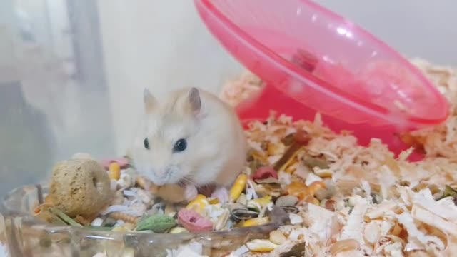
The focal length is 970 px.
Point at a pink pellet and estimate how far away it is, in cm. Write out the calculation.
Pixel: (193, 221)
Endpoints: (178, 214), (212, 229)
Size in the image = √((212 - 178)² + (229 - 214)²) = 37 px
Physical size ≈ 1.8 cm
Depth = focal length × physical size / size in the image = 970 × 1.8 / 37 = 47.2 cm
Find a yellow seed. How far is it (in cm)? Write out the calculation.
Pixel: (261, 245)
Endpoints: (245, 245), (277, 246)
Size in the image = √((277 - 245)² + (246 - 245)²) = 32 px
Physical size ≈ 1.4 cm
Depth = focal length × physical size / size in the image = 970 × 1.4 / 32 = 42.4 cm
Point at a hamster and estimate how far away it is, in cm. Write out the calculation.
Pixel: (189, 142)
Endpoints: (141, 121), (243, 165)
Size in the image = √((243 - 141)² + (165 - 121)²) = 111 px
Physical size ≈ 5.6 cm
Depth = focal length × physical size / size in the image = 970 × 5.6 / 111 = 48.9 cm
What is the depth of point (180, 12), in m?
0.646
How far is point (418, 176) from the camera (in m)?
0.496
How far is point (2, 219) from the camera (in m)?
0.455
